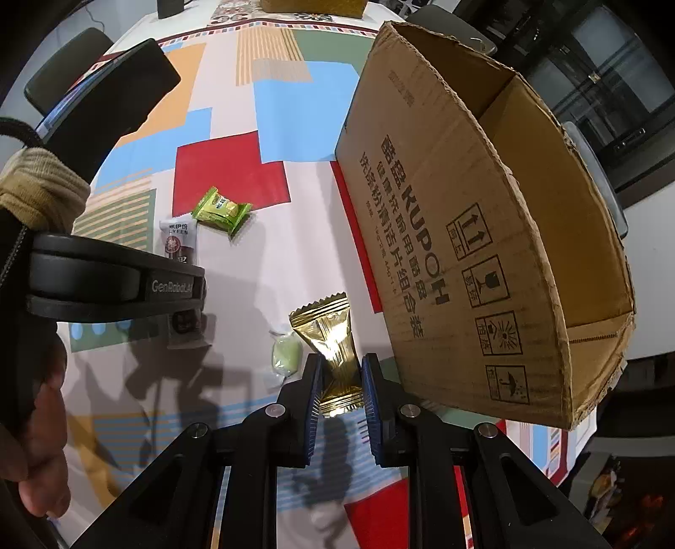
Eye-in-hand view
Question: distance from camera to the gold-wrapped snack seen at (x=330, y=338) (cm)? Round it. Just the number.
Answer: 12

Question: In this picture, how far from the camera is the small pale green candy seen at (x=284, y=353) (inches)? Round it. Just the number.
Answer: 7

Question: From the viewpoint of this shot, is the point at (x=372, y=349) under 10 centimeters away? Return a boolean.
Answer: False

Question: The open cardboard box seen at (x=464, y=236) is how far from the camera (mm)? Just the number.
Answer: 98

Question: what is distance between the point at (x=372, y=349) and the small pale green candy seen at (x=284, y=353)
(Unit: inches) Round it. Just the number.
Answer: 3

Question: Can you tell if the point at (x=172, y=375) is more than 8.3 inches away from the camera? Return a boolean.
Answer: False

